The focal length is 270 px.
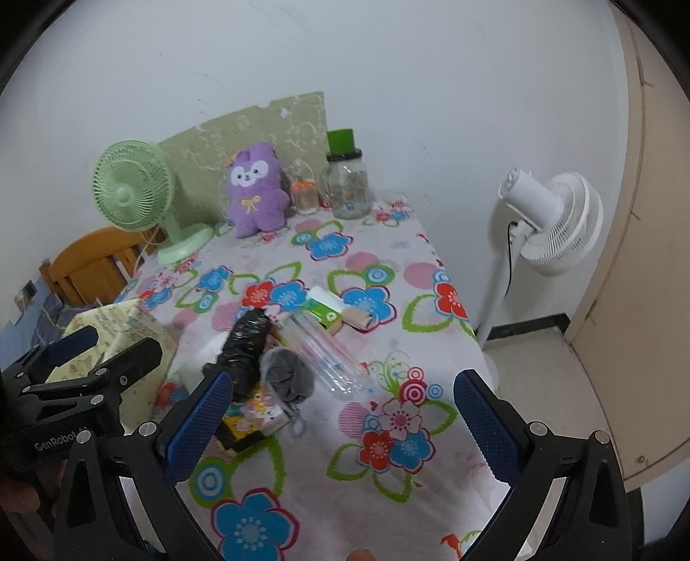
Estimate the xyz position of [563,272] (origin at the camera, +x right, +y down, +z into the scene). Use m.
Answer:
(0.517, -0.053, 0.462)

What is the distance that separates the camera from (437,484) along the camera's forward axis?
0.560ft

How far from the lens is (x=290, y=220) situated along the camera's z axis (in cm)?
58.4

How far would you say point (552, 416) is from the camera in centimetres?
75.9

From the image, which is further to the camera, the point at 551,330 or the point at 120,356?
the point at 551,330

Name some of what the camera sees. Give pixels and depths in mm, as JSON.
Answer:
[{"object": "white floor fan", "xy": [548, 216], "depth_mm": 464}, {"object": "purple plush", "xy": [255, 194], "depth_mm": 518}, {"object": "black crumpled bag", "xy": [246, 345], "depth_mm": 258}, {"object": "yellow fabric box", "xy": [119, 341], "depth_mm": 219}, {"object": "grey drawstring pouch", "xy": [288, 374], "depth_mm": 230}, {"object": "cartoon-print packet", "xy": [255, 417], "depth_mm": 220}]

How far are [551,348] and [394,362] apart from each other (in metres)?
1.218

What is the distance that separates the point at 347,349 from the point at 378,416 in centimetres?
8.8

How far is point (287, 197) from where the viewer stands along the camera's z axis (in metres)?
0.552

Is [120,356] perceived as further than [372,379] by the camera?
No

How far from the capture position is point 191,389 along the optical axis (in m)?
0.255

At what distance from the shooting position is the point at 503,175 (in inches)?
23.30

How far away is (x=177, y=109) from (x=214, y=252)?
16.28 inches

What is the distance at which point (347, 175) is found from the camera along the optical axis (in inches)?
18.91

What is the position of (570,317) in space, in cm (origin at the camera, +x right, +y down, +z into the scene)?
(113.2, 11.0, 95.6)

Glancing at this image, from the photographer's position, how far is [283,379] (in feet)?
0.748

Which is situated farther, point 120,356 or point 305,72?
point 305,72

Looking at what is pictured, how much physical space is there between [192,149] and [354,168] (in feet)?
1.449
